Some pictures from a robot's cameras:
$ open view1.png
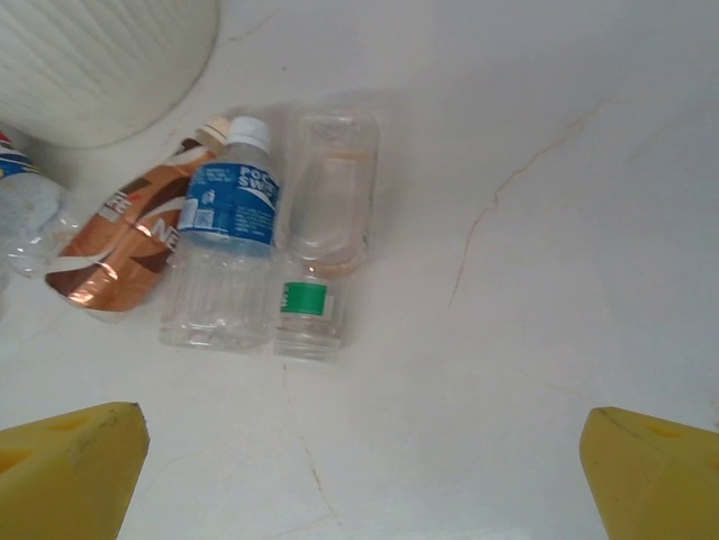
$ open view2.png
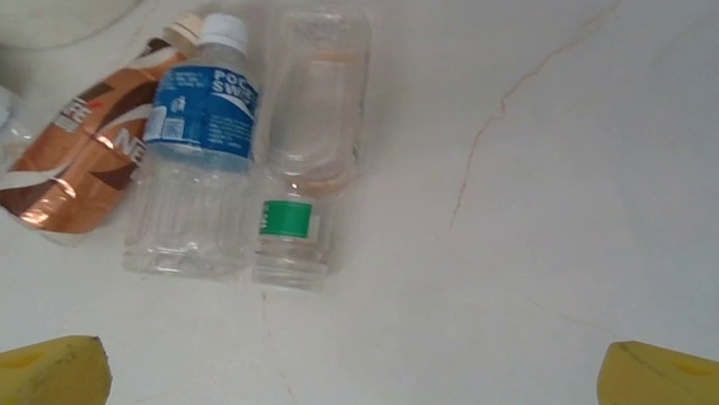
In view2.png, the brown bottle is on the left.
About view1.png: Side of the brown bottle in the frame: left.
